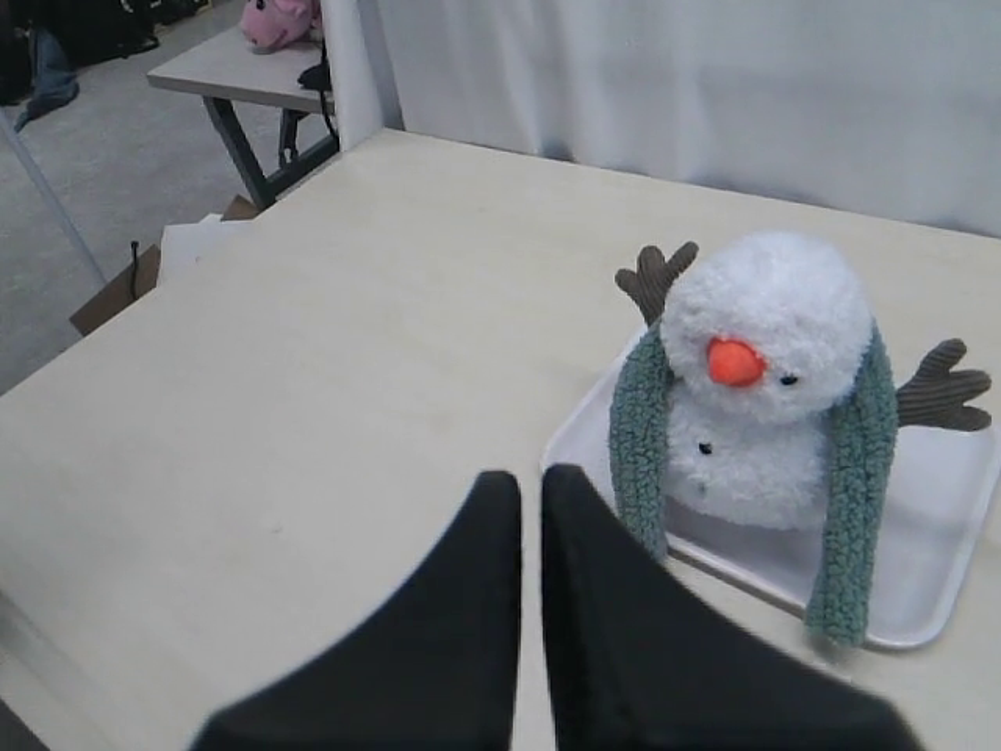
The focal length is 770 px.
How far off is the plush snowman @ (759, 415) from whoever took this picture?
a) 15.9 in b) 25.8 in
a
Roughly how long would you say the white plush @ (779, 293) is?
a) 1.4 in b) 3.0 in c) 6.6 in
c
